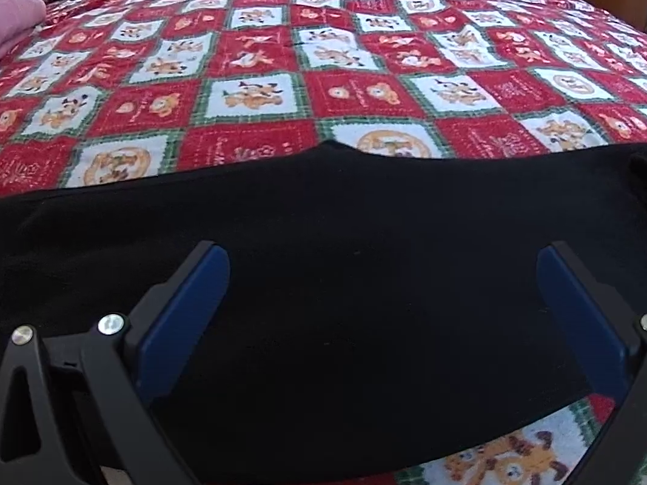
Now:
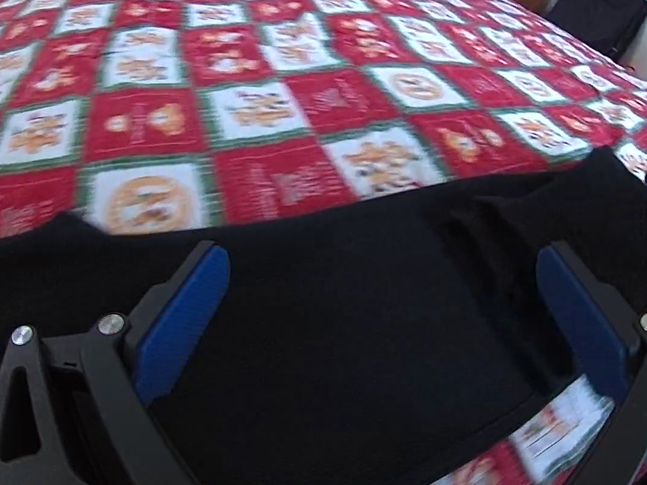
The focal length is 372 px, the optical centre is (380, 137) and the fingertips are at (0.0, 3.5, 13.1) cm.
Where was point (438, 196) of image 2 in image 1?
[616, 152]
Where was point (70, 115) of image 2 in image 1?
[283, 84]
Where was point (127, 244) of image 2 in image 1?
[406, 164]
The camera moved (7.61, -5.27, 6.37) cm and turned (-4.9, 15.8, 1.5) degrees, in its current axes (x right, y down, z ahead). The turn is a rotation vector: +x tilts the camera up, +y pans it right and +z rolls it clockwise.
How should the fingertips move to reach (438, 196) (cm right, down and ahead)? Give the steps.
Match in image 1: (616, 152)
Lens distortion: large, but it has little effect on this depth
Corrected for the turn = (616, 152) rotated by (4.9, -15.8, -1.5) degrees = (491, 116)
Disparity in y = 116 - 196 = -80 px
Pixels from centre = 116 - 137 = -21 px
Depth = (focal length * move down - pixels from centre * move ahead) / disparity = (372 * (-5.27) - (-21) * 6.37) / (-80) = (-1960.44 - (-133.77)) / (-80) = -1826.67 / (-80) = 22.8 cm
Right of the camera = (x - centre x) * depth / focal length = (438 - 380) * 22.8 / 372 = 3.6 cm
Down from the camera = (y - centre y) * depth / focal length = (196 - 137) * 22.8 / 372 = 3.6 cm
Offset = (right, down, depth) - fingertips = (3.6, 3.6, 22.8) - (0.0, 3.5, 13.1) = (3.6, 0.1, 9.7) cm
Would the fingertips close on that exact spot? no
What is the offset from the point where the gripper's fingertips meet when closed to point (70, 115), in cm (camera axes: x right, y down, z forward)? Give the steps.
Match in image 1: (283, 84)
Lens distortion: too large to triangulate
Depth: about 22.0 cm
Right of the camera: about -24.9 cm
Down from the camera: about -1.8 cm
Offset = (right, down, depth) - fingertips = (-24.9, -1.8, 22.0) - (0.0, 3.5, 13.1) = (-24.9, -5.3, 8.9) cm
Would the fingertips close on that exact spot? no
